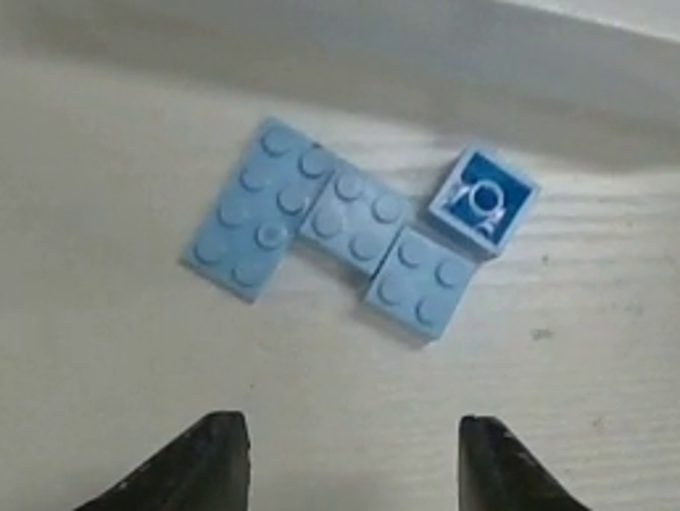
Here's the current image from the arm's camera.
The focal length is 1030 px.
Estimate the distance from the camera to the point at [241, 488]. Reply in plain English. Depth: 14.2 cm.
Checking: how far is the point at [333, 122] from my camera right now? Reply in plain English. It's roughly 20.1 cm from the lens.
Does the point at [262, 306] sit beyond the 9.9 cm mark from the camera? yes
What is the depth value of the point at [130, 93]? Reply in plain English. Somewhere near 19.8 cm.
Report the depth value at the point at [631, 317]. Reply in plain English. 20.2 cm, roughly.
